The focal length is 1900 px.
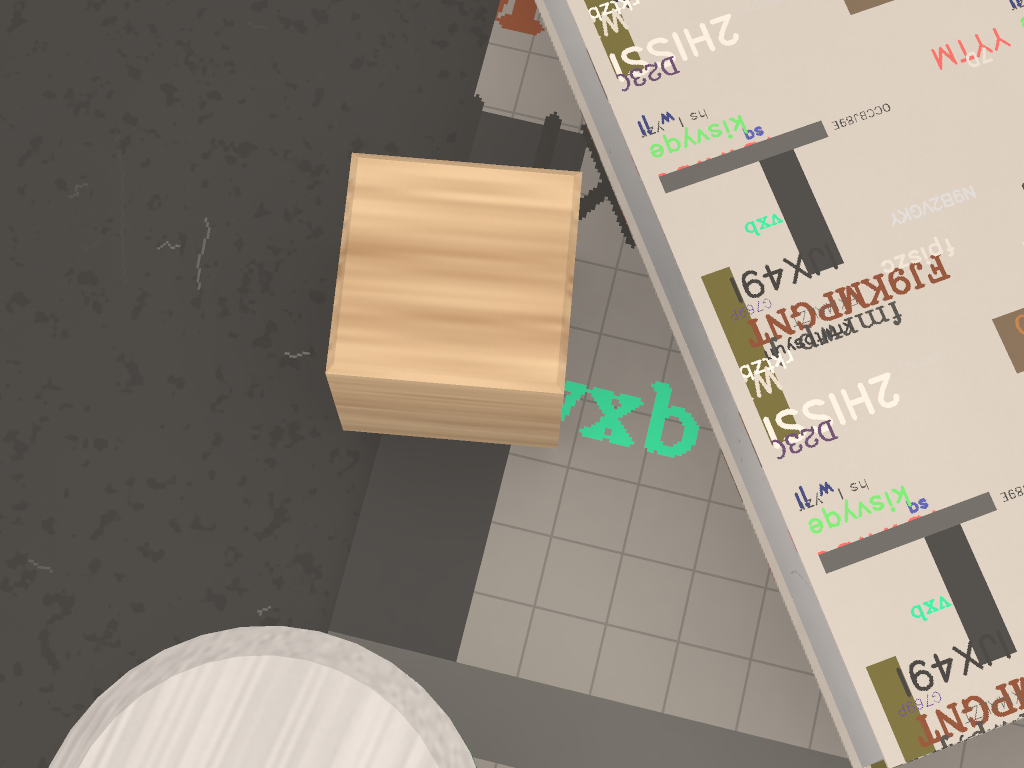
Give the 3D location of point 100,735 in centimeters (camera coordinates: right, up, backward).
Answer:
(-4.6, -4.0, -21.3)

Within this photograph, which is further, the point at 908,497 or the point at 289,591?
the point at 289,591

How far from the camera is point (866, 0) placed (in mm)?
356

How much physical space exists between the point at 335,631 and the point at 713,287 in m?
0.094

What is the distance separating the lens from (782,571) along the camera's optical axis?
1.156ft

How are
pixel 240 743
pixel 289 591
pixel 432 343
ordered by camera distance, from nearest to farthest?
pixel 240 743 → pixel 432 343 → pixel 289 591

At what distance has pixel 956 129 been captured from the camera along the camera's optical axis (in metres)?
0.349

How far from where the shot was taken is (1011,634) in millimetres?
323

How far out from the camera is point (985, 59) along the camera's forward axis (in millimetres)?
353

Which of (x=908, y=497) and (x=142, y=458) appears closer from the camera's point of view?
(x=908, y=497)

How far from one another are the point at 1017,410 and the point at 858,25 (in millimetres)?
78

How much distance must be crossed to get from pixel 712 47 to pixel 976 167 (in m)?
0.053

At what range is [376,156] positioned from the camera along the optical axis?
334 millimetres

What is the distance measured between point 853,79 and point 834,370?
0.057 metres

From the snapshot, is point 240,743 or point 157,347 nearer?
point 240,743

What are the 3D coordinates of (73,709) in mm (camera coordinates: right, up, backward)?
(-81, -60, -348)

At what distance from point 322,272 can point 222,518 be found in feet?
0.172

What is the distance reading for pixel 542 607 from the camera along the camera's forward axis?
353 mm

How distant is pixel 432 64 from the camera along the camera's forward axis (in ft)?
1.262

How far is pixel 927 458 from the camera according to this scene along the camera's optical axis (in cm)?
33.2

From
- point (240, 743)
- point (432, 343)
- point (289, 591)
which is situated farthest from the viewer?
point (289, 591)

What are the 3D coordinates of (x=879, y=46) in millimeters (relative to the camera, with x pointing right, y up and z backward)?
(69, 63, -354)

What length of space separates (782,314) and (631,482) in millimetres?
45
